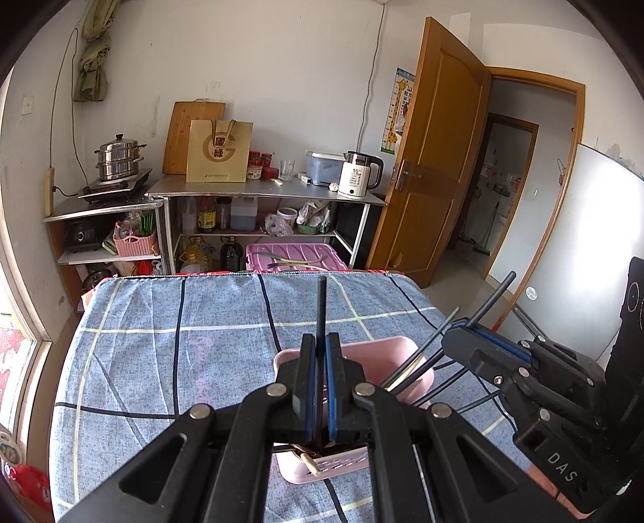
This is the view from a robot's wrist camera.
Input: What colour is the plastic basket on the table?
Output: Pink
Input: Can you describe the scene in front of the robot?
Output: A table with a checked cloth stands in front of the robot's black gripper, with a pink plastic basket holding some utensils on it. Behind it, shelves against a white wall hold a pot, a kettle, a cutting board and other kitchen items. A wooden door on the right leads to another room.
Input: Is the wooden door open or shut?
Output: Open
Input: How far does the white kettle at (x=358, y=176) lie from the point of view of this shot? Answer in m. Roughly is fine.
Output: Approx. 1.2m
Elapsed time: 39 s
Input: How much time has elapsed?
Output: 39 seconds
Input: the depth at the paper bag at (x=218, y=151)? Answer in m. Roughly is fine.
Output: Approx. 1.0m
